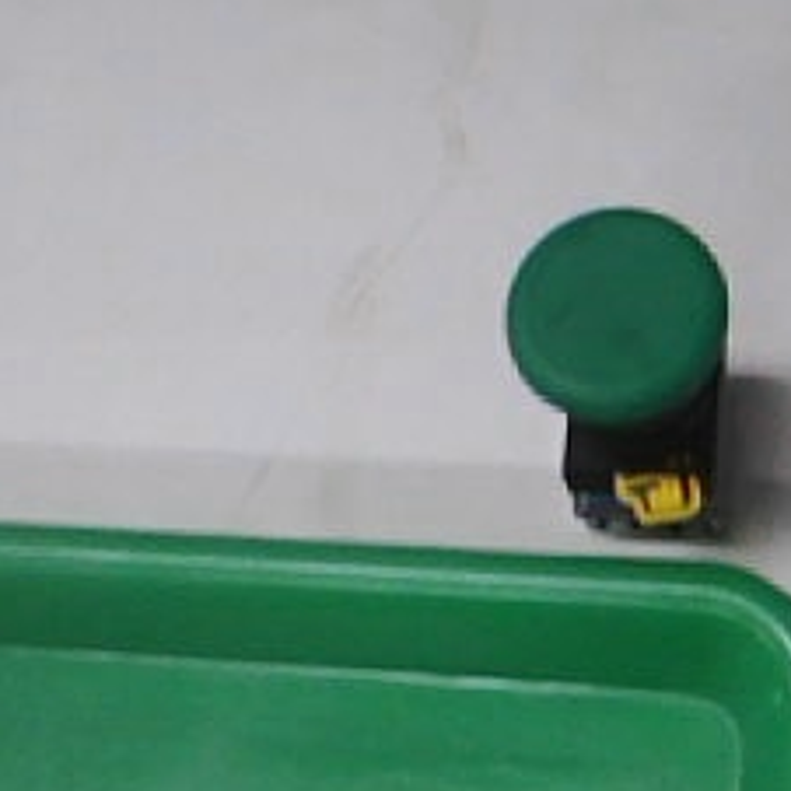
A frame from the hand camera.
Prompt: please estimate depth for the green button at <617, 320>
Report lengths in inches. Round it. Number only.
Response: 12

Prompt: Does the green button at <617, 320> measure less than 2 in from side to side? Write 1 for yes and 0 for no.
Response: 1

